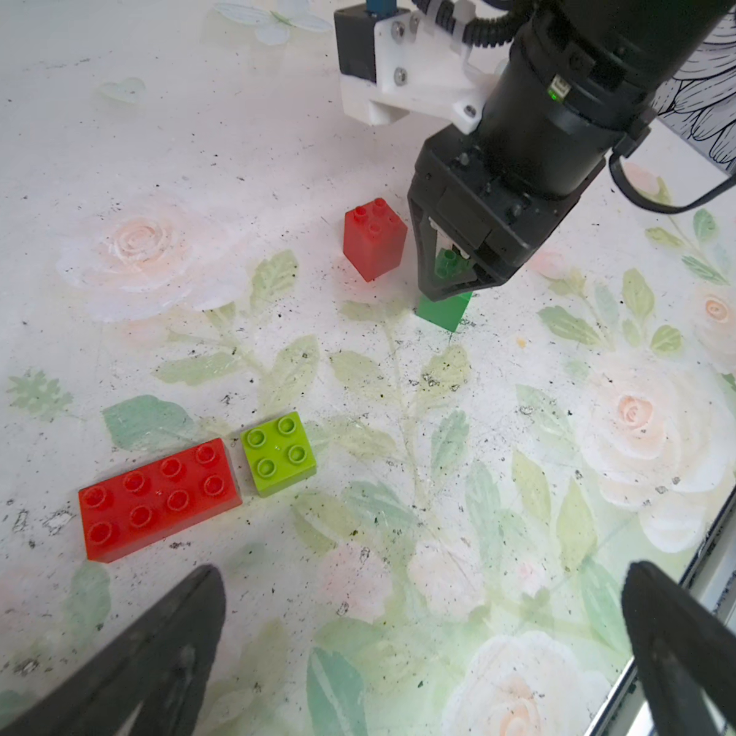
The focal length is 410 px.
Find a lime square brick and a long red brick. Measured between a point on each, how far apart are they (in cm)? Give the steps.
Lime square brick: pixel (277, 452), depth: about 21.6 cm
Long red brick: pixel (159, 497), depth: about 19.7 cm
Gap across the image: about 5.2 cm
Depth gap = 21.6 - 19.7 = 1.9 cm
Total distance = sqrt(gap across the image^2 + depth gap^2) = sqrt(5.2^2 + 1.9^2) = 5.5 cm
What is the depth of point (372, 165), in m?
0.363
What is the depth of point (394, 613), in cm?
21.1
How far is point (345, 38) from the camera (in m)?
0.206
